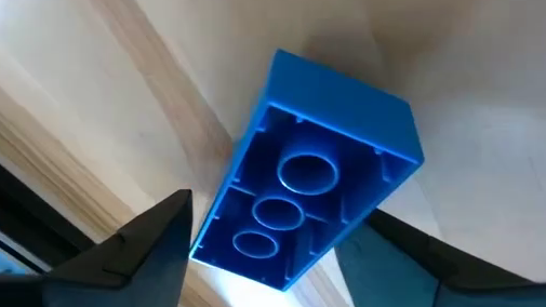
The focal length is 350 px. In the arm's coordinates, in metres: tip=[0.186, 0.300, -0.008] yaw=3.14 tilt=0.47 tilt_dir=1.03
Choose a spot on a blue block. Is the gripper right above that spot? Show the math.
Blue block: at (330, 152)
Going straight down, the gripper lands at: (267, 208)
Offset right in the image ≈ 0.013 m
Offset up in the image ≈ 0.043 m
Image right, in the arm's axes = (cos(yaw), sin(yaw)) = (cos(3.14), sin(3.14)) = (-1.000, 0.002)
Image up, in the arm's axes = (-sin(yaw), cos(yaw)) = (-0.002, -1.000)
Move = offset right · image right + offset up · image up = 0.013 · (-1.000, 0.002) + 0.043 · (-0.002, -1.000) = (-0.013, -0.043) m
Target = tip + move = (0.186, 0.300) + (-0.013, -0.043) = (0.173, 0.257) m
Distance to move = √((-0.013)² + (-0.043)²) = 0.045 m
Lined up (within 0.02 m)? 0.045 ≥ 0.02, so no
